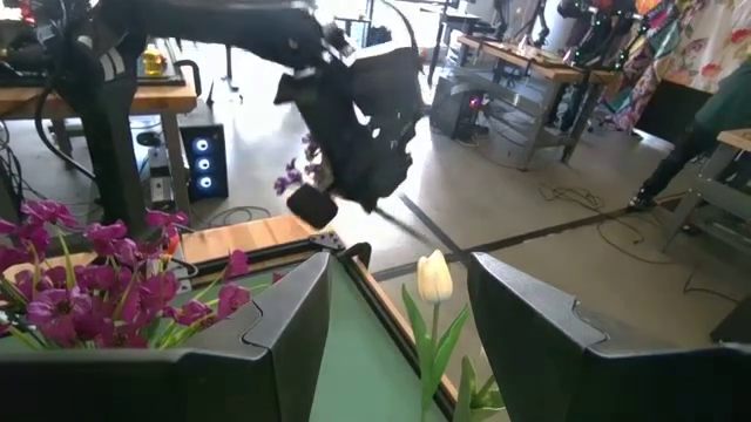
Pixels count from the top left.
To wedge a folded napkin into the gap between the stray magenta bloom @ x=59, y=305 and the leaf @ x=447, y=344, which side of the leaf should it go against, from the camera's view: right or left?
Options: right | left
left
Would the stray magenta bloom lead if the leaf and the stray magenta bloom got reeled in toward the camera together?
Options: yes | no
yes
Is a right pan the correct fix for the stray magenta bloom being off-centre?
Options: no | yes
no
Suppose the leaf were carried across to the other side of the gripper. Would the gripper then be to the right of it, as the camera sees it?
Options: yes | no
yes
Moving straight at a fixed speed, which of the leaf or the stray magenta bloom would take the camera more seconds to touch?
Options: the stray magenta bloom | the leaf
the leaf
